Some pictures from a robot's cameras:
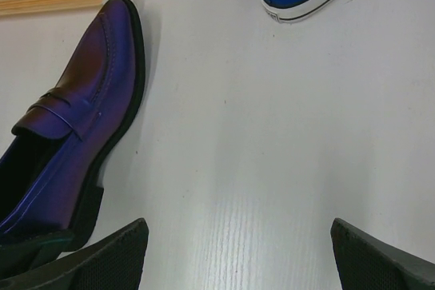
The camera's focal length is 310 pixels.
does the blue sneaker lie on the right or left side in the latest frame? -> right
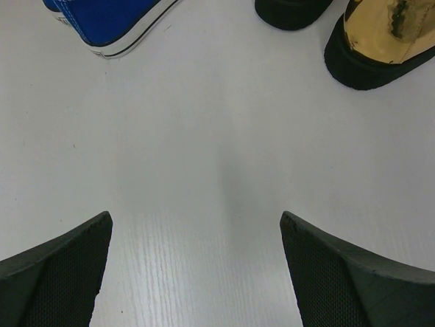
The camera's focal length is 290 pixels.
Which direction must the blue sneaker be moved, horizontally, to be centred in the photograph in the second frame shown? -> right
